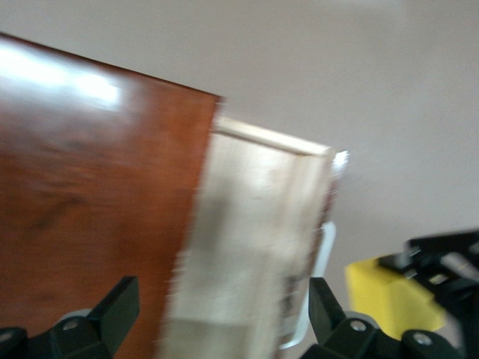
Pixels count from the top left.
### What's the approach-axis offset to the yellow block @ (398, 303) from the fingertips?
approximately 2.8 in

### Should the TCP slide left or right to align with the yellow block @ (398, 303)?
right

